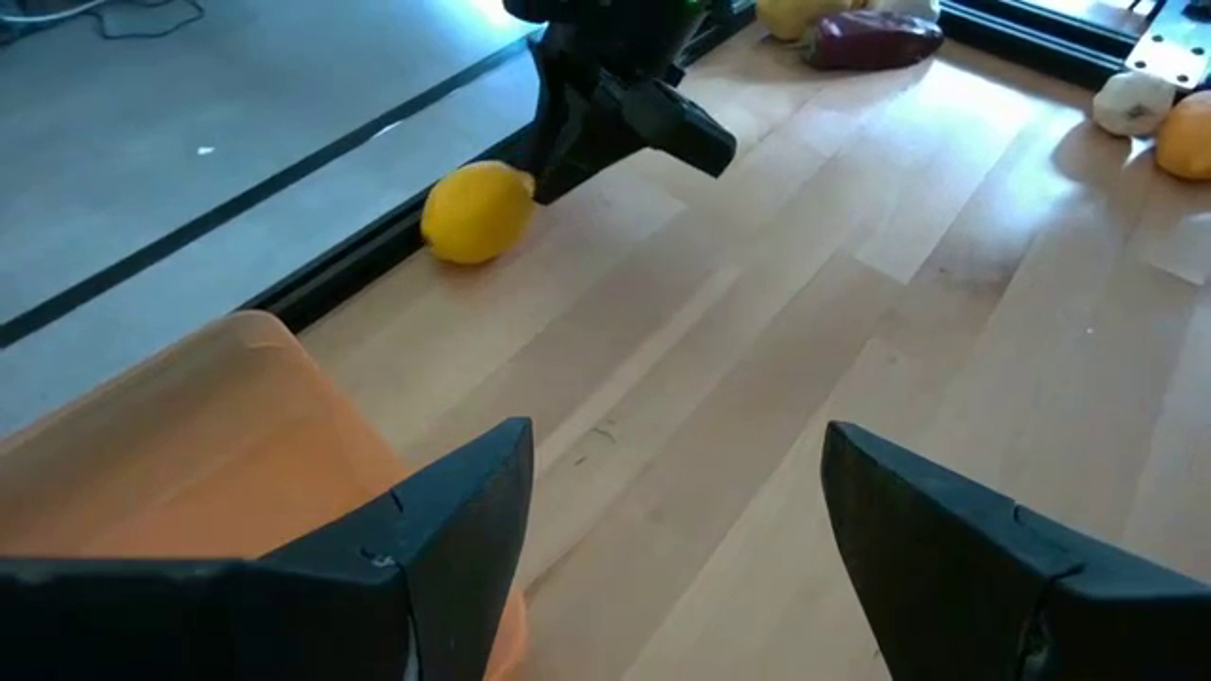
<question>Suppose the pepper at x=863, y=38 is rotated so it points at the yellow lemon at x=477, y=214. Does it then point left or right in the camera's view?</question>
<answer>left</answer>
<question>If the gripper drifted off the yellow lemon and ended up over the pepper at x=863, y=38, which way did it drift, right or left?</question>
<answer>right</answer>
